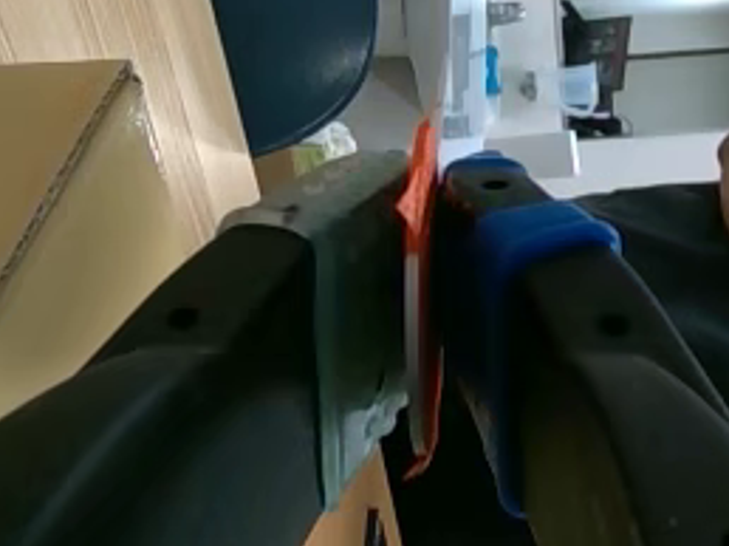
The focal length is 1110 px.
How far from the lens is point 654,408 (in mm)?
77

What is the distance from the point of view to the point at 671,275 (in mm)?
1023

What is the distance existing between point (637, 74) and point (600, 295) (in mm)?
3353

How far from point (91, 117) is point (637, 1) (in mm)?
3341

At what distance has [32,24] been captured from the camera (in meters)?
0.374

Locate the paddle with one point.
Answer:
(422,301)

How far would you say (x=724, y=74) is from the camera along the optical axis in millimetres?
3239

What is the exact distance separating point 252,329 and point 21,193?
6.9 centimetres

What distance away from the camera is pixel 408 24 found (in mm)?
2478

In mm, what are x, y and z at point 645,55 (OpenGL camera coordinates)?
(861, 666, -3286)

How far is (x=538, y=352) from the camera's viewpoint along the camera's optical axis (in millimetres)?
94

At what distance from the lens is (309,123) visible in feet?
2.128

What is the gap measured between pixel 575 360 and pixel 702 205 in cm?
102.6

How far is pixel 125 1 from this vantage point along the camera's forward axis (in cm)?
45.1

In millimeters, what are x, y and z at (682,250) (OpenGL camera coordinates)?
(302, 20, -1026)
